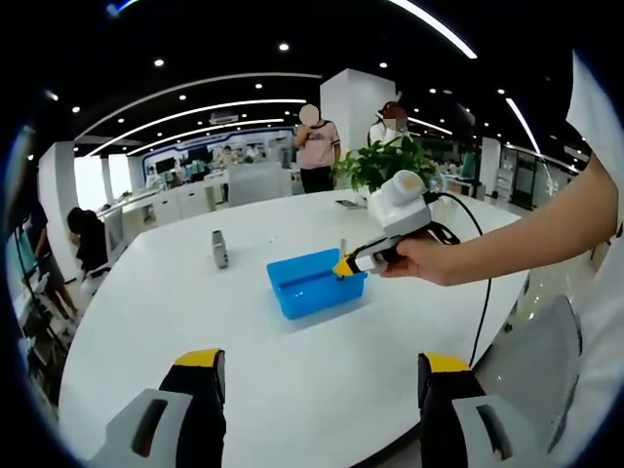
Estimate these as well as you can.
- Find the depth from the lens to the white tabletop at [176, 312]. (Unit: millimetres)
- 343 mm.
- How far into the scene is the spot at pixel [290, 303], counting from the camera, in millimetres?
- 326 mm.
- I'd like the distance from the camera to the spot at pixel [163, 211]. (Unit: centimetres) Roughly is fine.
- 209 cm.
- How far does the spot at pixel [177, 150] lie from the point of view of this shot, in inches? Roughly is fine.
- 163 in.
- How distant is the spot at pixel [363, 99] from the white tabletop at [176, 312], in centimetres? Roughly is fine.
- 364 cm.
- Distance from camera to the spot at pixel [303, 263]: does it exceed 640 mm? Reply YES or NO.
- NO.
